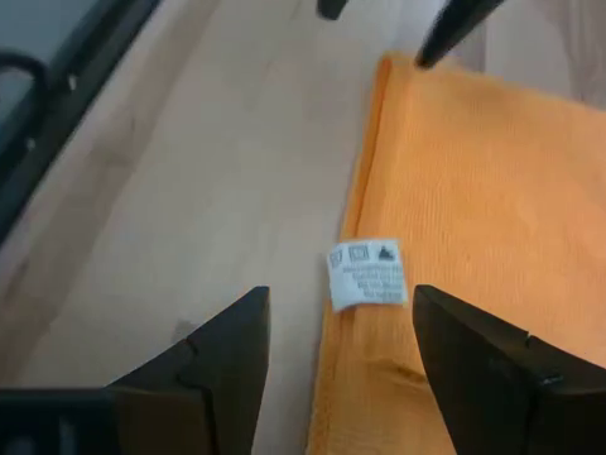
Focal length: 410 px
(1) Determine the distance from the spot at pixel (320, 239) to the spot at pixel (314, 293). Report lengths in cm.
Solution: 1.9 centimeters.
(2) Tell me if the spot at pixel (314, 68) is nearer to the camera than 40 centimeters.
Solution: Yes.
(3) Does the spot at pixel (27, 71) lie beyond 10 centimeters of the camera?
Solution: Yes.
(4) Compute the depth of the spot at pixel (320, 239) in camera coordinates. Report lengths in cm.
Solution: 13.5 centimeters.
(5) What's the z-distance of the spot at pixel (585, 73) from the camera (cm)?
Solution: 20.8 centimeters.
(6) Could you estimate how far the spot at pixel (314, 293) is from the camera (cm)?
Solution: 12.6 centimeters.
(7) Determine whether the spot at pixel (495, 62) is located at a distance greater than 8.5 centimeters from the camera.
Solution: Yes.
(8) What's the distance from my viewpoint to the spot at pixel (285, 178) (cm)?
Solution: 14.2 centimeters.
